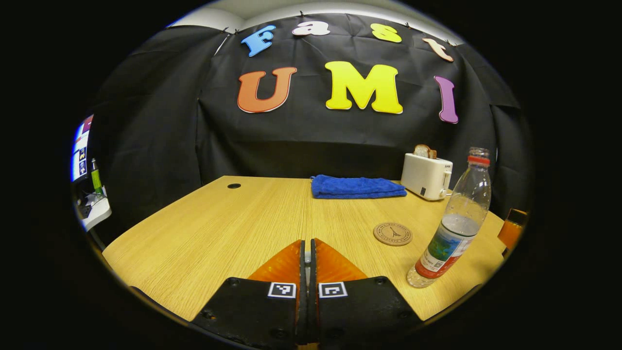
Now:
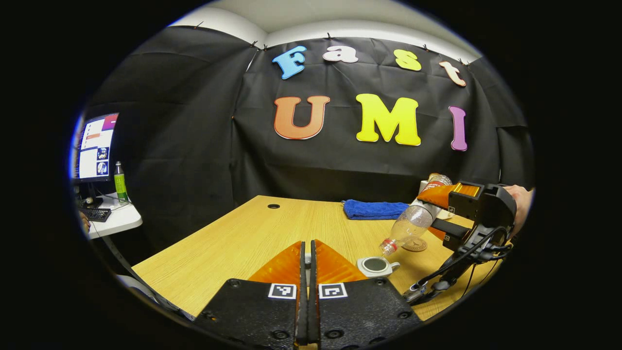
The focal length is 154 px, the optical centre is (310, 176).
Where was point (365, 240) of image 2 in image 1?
[330, 224]
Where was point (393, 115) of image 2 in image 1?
[368, 81]
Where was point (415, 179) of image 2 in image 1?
[399, 151]
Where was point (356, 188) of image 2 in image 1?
[328, 162]
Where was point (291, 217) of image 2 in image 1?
[250, 197]
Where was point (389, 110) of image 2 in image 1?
[364, 76]
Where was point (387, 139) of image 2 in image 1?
[361, 106]
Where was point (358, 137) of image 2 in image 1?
[328, 105]
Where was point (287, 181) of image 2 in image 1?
[252, 158]
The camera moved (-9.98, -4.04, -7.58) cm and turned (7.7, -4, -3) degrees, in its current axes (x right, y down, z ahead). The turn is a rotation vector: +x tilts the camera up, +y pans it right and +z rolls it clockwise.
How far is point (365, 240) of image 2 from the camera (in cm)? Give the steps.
Same point in image 1: (330, 224)
Lens distortion: too large to triangulate
Depth by eye ≈ 37.0 cm
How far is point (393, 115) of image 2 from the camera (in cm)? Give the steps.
Same point in image 1: (368, 81)
Lens distortion: too large to triangulate
Depth by eye ≈ 64.2 cm
